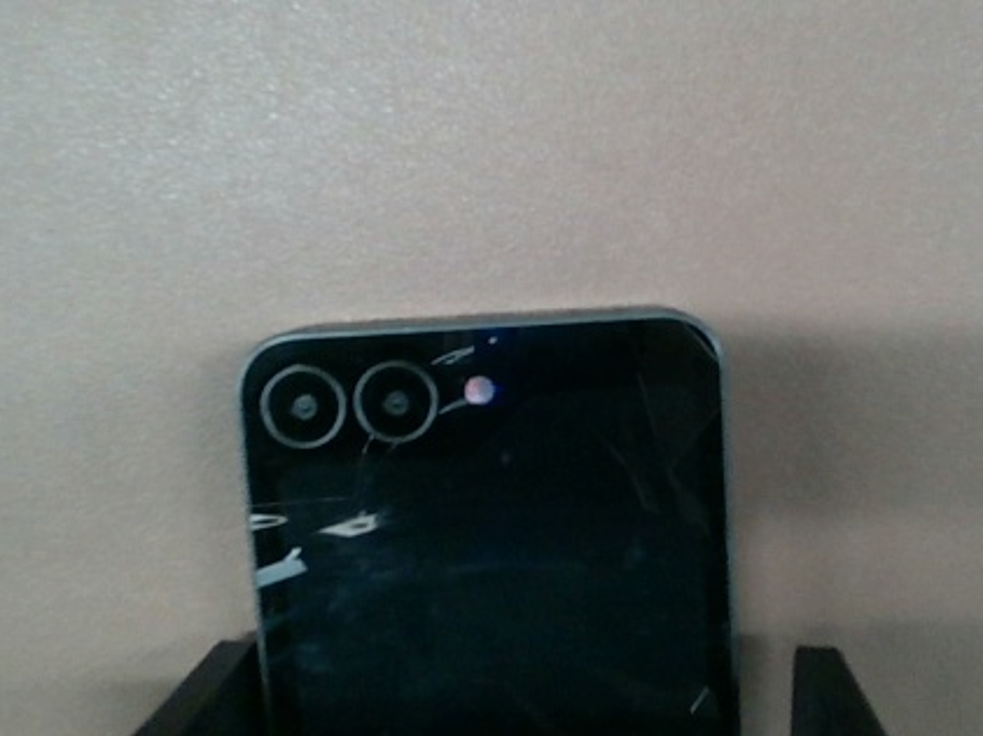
Determine, in the wrist camera frame, whether the TCP must shift up or down to point straight at the small squarish black phone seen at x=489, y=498.
up

Estimate the distance from the camera to the small squarish black phone. (in cm) Number only.
13.5

How far left or right of the fingertips is the small squarish black phone in cm?
0.6 to the left

